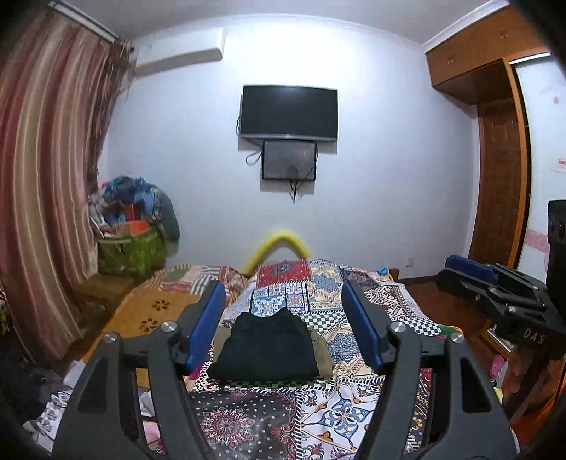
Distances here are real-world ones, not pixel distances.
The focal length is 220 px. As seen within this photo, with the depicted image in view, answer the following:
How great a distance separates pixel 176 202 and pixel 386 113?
1.952 metres

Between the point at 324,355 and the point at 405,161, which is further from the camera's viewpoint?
the point at 405,161

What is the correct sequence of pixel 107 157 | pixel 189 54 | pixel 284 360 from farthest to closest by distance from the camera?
pixel 107 157, pixel 189 54, pixel 284 360

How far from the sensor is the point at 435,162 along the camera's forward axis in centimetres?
165.8

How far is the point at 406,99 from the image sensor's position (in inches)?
59.33

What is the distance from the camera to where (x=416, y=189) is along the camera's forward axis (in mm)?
1713

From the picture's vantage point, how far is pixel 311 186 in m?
1.676

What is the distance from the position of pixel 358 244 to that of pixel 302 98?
129.4 centimetres

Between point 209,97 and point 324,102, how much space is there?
3.025ft

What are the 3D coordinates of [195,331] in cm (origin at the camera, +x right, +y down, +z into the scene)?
(-3.4, 3.9, 7.0)

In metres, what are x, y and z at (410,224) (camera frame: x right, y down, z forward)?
(1.176, -0.039, 1.797)

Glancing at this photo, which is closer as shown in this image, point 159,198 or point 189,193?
point 159,198

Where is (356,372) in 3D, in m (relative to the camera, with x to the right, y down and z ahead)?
(0.179, 0.356, 0.433)

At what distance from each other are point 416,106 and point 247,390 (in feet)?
7.595

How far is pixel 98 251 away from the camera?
1206 mm

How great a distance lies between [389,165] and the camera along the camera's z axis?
1654 mm

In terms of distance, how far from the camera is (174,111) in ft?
4.801

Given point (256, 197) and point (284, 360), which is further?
point (256, 197)

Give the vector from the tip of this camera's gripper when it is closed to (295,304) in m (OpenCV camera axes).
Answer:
(0.042, 0.249, 0.656)

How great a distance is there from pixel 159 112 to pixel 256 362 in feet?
6.405

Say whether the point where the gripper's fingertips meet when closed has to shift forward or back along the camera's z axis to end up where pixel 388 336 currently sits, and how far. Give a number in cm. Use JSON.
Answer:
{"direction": "back", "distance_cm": 6.2}

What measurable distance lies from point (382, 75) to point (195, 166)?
1.833m

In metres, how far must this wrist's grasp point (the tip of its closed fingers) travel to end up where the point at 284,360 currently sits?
0.423

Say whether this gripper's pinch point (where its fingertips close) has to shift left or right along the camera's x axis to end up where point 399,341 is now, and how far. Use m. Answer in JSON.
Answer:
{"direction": "right", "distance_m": 0.042}

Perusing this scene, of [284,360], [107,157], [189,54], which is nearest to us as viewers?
[284,360]

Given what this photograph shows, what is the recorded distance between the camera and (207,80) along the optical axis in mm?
1419

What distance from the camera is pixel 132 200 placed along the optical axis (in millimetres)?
1331
